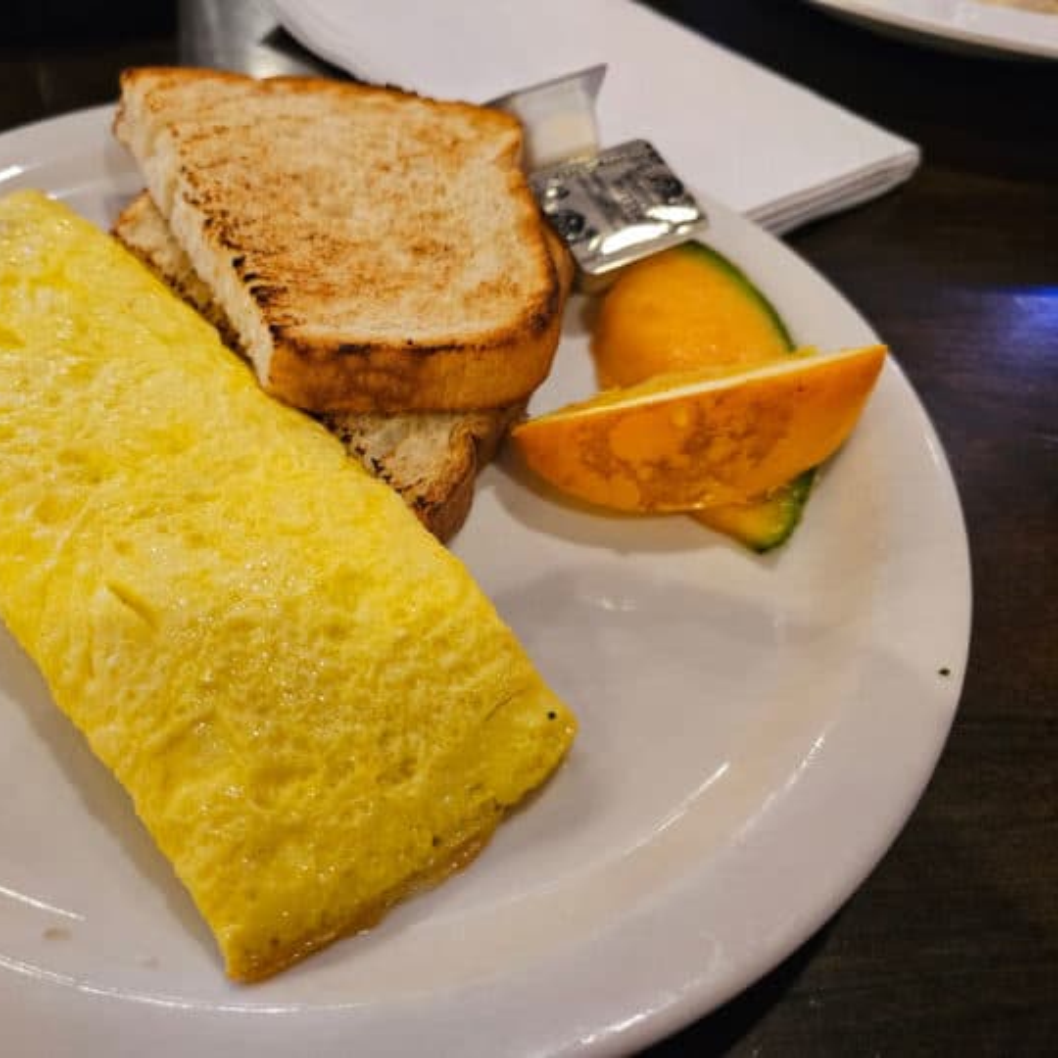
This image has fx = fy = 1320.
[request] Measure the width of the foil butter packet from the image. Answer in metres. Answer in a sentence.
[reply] The estimated width of the foil butter packet is 0.030 meters.
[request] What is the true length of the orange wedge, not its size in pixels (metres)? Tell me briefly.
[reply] At its longest, the orange wedge measures roughly 0.072 meters.
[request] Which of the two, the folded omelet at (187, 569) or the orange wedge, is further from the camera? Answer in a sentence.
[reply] In terms of distance to the camera, between the folded omelet at (187, 569) and the orange wedge the larger belongs to the orange wedge.
